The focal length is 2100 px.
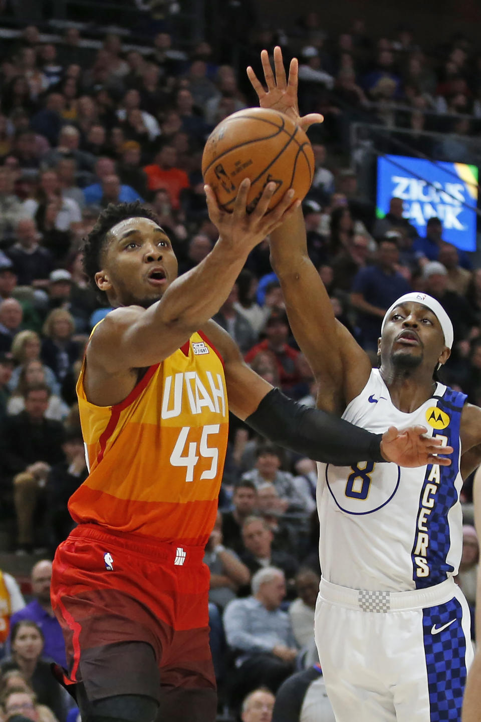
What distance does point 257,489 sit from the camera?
1711 cm

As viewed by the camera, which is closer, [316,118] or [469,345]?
[316,118]

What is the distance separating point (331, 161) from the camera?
28.7 meters

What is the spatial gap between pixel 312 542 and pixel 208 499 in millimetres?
9177

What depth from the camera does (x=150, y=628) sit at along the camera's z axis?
23.7 ft

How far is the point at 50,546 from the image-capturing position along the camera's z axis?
15875 mm

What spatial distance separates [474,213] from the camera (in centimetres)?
2852

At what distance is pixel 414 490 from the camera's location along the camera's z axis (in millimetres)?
8398

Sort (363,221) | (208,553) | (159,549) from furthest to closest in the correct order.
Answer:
(363,221)
(208,553)
(159,549)

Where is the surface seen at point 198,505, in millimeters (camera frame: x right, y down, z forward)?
(-153, 523, 7590)

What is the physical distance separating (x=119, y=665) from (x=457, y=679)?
1628 millimetres

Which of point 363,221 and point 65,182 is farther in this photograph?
point 363,221

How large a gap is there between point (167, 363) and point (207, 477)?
1.47 ft

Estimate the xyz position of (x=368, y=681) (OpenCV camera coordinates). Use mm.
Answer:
(493, 1233, 8070)

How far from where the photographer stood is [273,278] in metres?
21.9

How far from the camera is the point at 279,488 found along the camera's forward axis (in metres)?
17.7

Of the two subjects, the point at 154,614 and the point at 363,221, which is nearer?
the point at 154,614

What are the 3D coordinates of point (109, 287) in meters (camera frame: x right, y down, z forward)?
(-0.51, -0.29, 8.16)

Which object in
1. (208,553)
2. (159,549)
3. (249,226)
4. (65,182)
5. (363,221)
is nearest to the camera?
(249,226)

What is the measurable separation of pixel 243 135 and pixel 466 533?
956cm

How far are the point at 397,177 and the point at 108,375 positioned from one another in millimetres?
21124

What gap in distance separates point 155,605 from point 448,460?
124 cm

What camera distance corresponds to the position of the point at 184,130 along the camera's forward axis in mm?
24812
